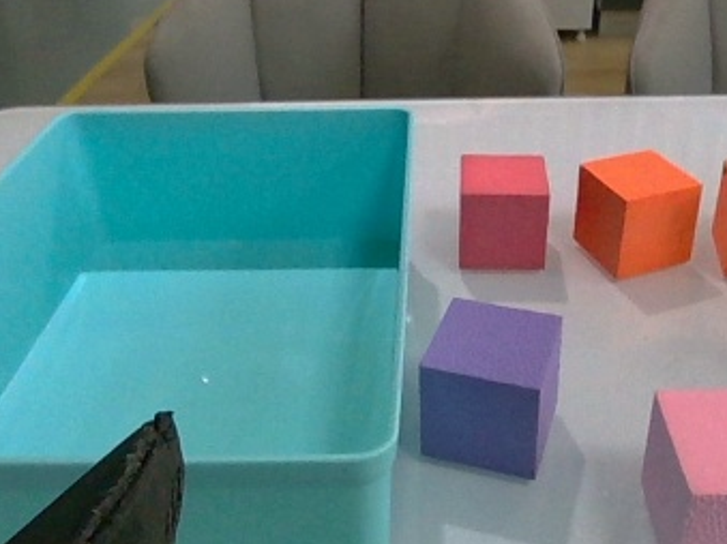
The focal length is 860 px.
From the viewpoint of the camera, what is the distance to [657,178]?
0.547m

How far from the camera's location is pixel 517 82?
36.42 inches

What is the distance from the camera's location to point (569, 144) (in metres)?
0.746

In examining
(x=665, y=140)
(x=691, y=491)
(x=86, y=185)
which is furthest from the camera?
(x=665, y=140)

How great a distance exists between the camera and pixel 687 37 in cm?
94.6

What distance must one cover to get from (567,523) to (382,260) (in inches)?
9.55

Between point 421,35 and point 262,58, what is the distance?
0.193 m

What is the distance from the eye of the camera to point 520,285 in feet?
1.847

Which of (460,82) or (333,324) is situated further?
(460,82)

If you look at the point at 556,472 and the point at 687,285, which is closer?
the point at 556,472

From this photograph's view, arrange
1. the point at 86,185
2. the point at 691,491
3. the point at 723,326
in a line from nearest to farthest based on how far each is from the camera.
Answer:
the point at 691,491 < the point at 723,326 < the point at 86,185

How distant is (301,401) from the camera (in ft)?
1.569

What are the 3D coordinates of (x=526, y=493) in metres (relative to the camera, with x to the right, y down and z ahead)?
(0.079, 0.107, 0.415)

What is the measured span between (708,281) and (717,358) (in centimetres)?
8.3

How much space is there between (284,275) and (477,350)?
21.2 cm

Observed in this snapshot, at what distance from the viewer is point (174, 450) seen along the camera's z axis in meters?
0.102

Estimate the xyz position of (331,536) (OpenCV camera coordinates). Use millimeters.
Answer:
(-11, 98, 326)

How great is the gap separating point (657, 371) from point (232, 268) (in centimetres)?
28.6

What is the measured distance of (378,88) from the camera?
103.7 cm

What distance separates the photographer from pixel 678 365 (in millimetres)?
487

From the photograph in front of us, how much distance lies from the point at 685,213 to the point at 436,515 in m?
0.272

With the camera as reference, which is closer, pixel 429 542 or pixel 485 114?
pixel 429 542

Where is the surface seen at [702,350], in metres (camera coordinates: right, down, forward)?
(0.201, 0.047, 0.497)
